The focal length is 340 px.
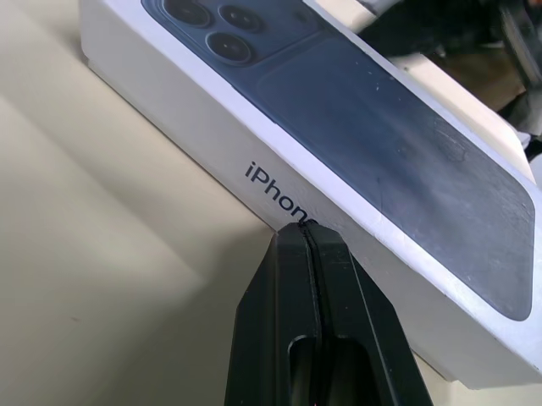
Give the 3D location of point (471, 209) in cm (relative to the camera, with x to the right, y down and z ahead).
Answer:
(6.8, 0.1, 11.2)

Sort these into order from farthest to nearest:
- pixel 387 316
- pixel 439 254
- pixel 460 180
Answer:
1. pixel 460 180
2. pixel 439 254
3. pixel 387 316

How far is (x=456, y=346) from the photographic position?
93 mm

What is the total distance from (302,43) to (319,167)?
65 millimetres

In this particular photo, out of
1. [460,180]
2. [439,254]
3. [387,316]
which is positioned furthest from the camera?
[460,180]

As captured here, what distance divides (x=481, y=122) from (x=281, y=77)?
36.3 centimetres

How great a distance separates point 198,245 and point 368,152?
0.060 metres

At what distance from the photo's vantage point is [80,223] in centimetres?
8.9

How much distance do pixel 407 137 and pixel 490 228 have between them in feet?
0.137

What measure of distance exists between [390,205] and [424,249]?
0.015m

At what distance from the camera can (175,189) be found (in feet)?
0.357

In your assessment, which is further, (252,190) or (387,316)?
(252,190)

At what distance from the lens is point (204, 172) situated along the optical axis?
116 mm

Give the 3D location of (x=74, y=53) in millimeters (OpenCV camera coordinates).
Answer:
(-74, -58, 124)

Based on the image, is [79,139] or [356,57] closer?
[79,139]

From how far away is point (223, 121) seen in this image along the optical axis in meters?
0.094

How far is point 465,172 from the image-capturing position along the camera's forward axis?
124 millimetres

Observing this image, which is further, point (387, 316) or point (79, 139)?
point (79, 139)

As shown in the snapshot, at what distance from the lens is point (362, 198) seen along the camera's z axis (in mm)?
92

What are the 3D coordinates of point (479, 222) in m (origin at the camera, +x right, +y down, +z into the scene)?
(0.069, 0.005, 0.110)

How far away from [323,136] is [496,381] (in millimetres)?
86

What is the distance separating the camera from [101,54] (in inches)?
4.18

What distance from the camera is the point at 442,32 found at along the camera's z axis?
0.151 metres
